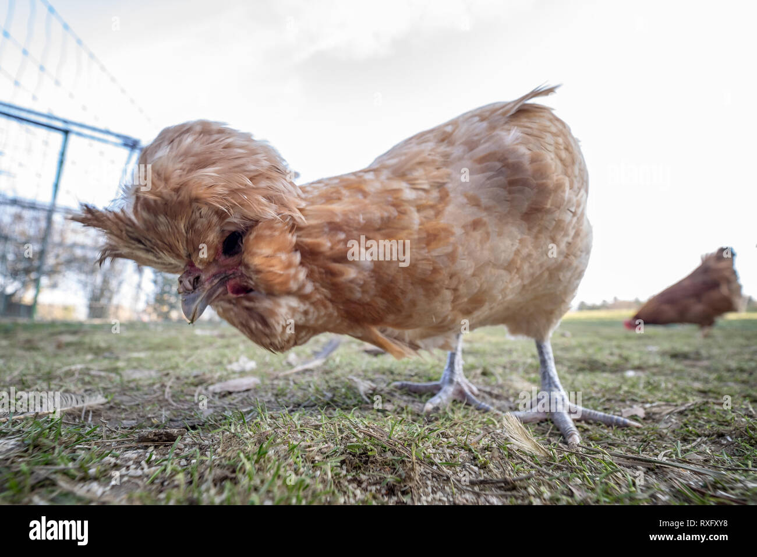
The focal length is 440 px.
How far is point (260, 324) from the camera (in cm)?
70.1
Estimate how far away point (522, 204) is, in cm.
81.7
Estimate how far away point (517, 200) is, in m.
0.81
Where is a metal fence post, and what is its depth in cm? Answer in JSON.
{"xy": [48, 223], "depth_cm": 258.9}
